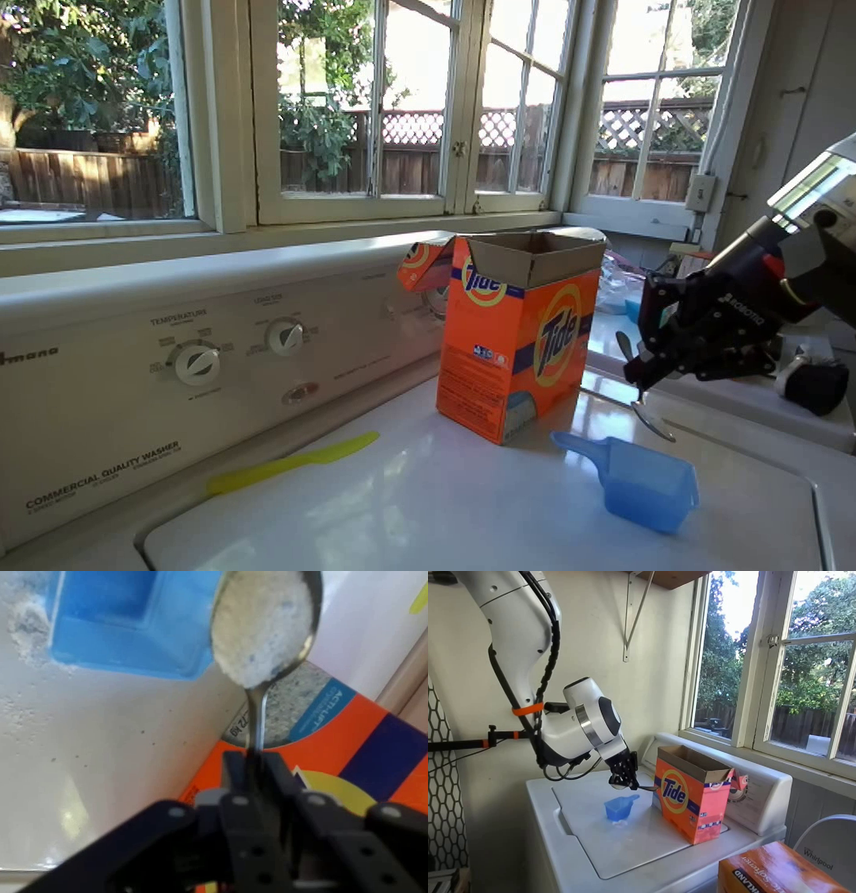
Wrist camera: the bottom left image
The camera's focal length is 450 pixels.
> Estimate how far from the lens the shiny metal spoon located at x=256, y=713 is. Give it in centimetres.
Roughly 16.3 cm
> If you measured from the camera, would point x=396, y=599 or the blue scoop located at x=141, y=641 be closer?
The blue scoop located at x=141, y=641
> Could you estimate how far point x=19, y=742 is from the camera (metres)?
Roughly 0.234 m
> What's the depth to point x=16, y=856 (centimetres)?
Roughly 28.2 cm
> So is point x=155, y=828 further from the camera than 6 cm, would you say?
Yes
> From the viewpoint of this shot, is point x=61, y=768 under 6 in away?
No
